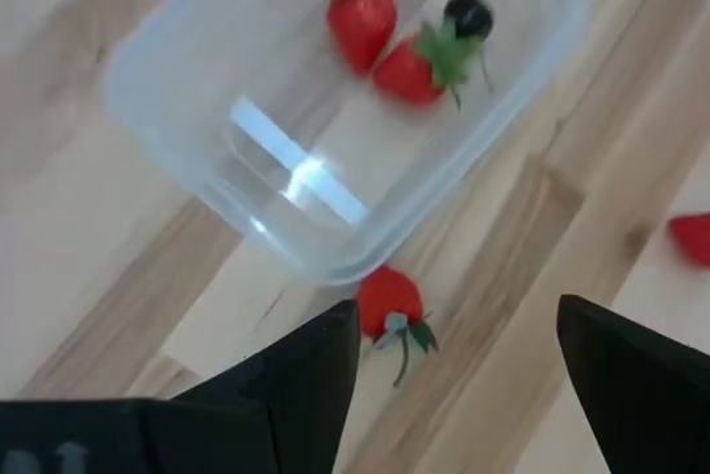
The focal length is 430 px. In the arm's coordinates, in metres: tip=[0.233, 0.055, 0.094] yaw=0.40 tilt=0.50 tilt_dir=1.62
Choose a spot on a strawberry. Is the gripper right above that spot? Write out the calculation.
Strawberry: pixel (389, 302)
Where the gripper would land: (407, 306)
Error right in the picture ≈ -0.008 m
Error up in the picture ≈ 0.002 m
Picture right, in the arm's axes = (cos(yaw), sin(yaw)) = (cos(0.40), sin(0.40)) = (0.921, 0.389)
Picture up, in the arm's axes = (-sin(yaw), cos(yaw)) = (-0.389, 0.921)
Move = error right * picture right + error up * picture up = -0.008 * (0.921, 0.389) + 0.002 * (-0.389, 0.921) = (-0.008, -0.001) m
Target = tip + move = (0.233, 0.055) + (-0.008, -0.001) = (0.225, 0.054) m
Length of the move = sqrt((-0.008)^2 + (-0.001)^2) = 0.008 m
Lined up (within 0.02 m)? 0.008 < 0.02, so yes
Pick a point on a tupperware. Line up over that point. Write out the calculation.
Tupperware: pixel (192, 120)
Where the gripper would land: (407, 306)
Error right in the picture ≈ -0.101 m
Error up in the picture ≈ 0.088 m
Picture right, in the arm's axes = (cos(yaw), sin(yaw)) = (cos(0.40), sin(0.40)) = (0.921, 0.389)
Picture up, in the arm's axes = (-sin(yaw), cos(yaw)) = (-0.389, 0.921)
Move = error right * picture right + error up * picture up = -0.101 * (0.921, 0.389) + 0.088 * (-0.389, 0.921) = (-0.127, 0.042) m
Target = tip + move = (0.233, 0.055) + (-0.127, 0.042) = (0.106, 0.097) m
Length of the move = sqrt((-0.127)^2 + 0.042^2) = 0.134 m
Lined up before the move (within 0.02 m)? 0.134 >= 0.02, so no
